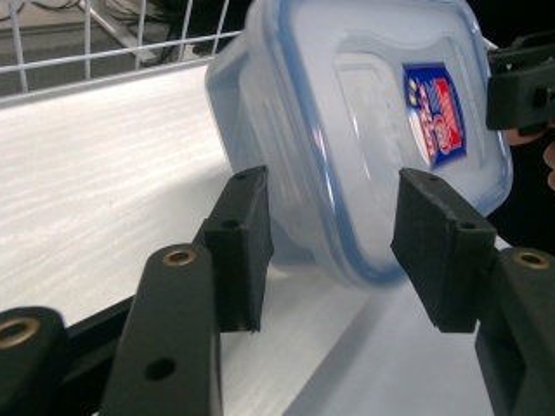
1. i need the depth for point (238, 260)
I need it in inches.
3.1 inches.
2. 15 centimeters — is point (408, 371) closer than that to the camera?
No.
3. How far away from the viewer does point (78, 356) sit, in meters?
0.065 meters.
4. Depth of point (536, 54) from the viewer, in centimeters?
19.2 centimeters.
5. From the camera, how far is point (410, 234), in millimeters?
90 millimeters.
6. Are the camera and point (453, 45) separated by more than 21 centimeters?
No.
